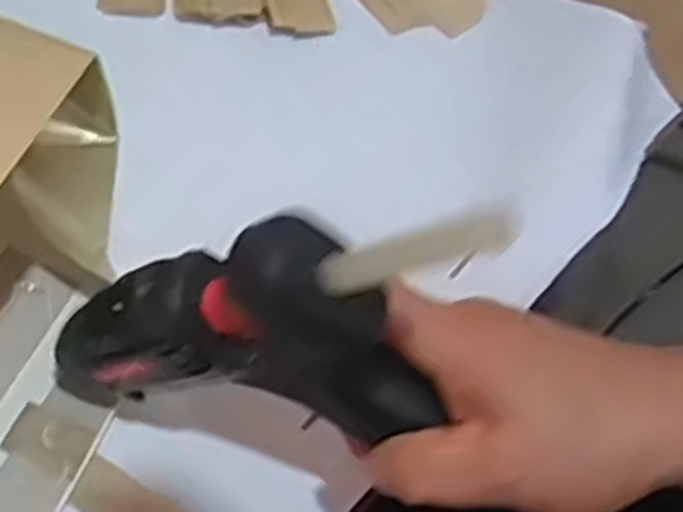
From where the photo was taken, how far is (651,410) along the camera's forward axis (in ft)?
1.067

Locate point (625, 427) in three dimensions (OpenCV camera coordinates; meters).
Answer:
(0.086, 0.054, 0.320)

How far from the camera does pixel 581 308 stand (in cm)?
147.4

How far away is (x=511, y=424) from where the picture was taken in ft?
1.039

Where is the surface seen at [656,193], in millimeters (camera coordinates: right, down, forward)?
(442, -89, 1501)

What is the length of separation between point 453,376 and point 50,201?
0.198m

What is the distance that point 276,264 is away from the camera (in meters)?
0.287

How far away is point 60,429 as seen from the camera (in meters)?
0.407

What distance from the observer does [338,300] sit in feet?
0.944

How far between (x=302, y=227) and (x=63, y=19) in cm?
32.1

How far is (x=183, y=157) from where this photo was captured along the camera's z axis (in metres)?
0.566

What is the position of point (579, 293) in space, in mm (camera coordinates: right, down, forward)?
(334, 56, 1487)

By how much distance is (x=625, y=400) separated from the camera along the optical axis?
0.326m

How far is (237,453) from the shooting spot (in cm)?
41.4
